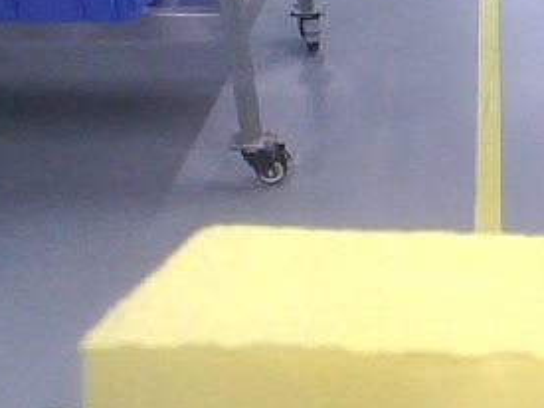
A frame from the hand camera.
How far into the scene is the spot at column 68, row 133, counting from the camera? [cm] Number only. -> 238
Report the depth value at the spot at column 281, row 365. [cm] Number only. -> 8
Would you say the spot at column 366, row 143 or the spot at column 491, row 226 is farther from the camera? -> spot at column 366, row 143
Depth of the spot at column 50, row 76 from the viewer? [cm] Number only. -> 268
What depth would a depth sensor at the camera report for the spot at column 305, row 181? [cm] Number only. -> 209
What's the straight distance from the spot at column 491, row 226 over to the spot at column 366, row 143? [cm] Number only. -> 43
Judging from the image, how far is the spot at column 68, row 133 from the spot at column 305, row 181? [cm] Number only. -> 63
Work out how far the spot at column 50, row 76 is from the spot at column 196, row 353. [cm] Number only. -> 268
